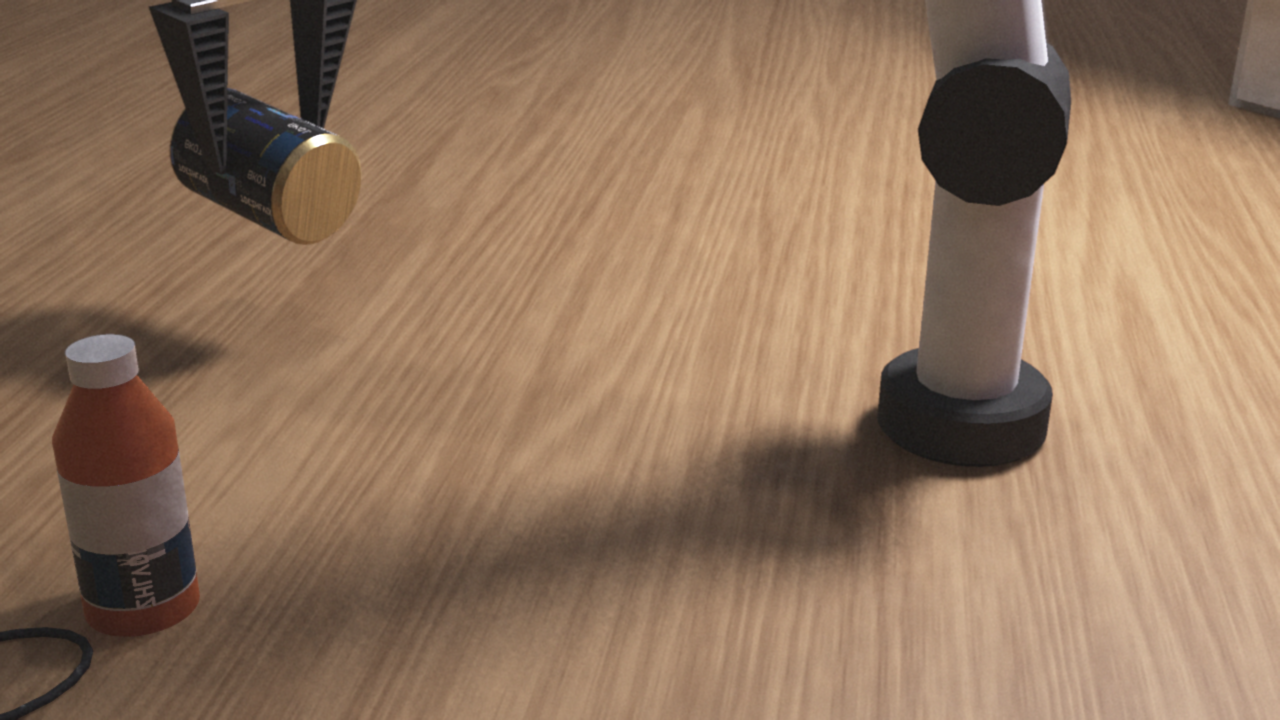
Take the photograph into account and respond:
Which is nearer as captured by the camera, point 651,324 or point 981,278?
point 981,278

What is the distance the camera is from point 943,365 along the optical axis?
86.8 centimetres

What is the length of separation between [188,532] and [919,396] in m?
0.417

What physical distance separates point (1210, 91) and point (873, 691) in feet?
3.760

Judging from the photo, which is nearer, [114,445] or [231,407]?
[114,445]

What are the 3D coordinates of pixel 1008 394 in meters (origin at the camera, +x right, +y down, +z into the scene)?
(0.217, 0.020, 0.875)

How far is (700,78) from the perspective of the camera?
1638 mm

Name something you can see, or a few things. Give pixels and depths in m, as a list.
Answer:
- bottle [123, 494]: 0.681 m

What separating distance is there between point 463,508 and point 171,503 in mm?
173

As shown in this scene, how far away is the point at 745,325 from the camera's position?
104.6cm

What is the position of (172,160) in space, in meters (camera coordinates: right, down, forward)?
(-0.306, -0.131, 0.971)

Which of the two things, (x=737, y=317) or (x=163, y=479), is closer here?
(x=163, y=479)

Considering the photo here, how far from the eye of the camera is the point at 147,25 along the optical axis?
1.842 meters

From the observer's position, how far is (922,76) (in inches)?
65.09

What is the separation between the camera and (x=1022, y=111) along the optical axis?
2.552ft

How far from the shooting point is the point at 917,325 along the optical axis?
1048 millimetres

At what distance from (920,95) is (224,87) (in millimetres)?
883

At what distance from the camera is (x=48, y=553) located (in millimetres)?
778
